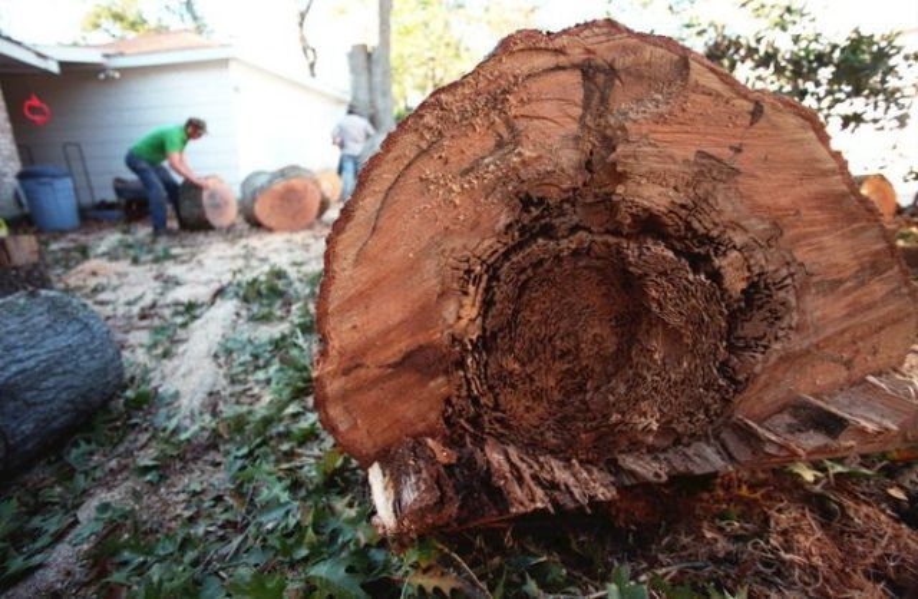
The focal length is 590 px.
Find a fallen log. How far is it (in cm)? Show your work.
Position in the image: (603, 288)
Opposite edges: (319, 323), (895, 254)
Apparent size = sqrt((895 - 319)^2 + (323 - 254)^2) = 580 px
Physical size: about 98.0 cm
Distance = focal length * physical size / apparent size = 590 * 98.0 / 580 = 99.7 cm
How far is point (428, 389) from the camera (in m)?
1.002
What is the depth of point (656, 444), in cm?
105.0
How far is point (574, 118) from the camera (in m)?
0.955
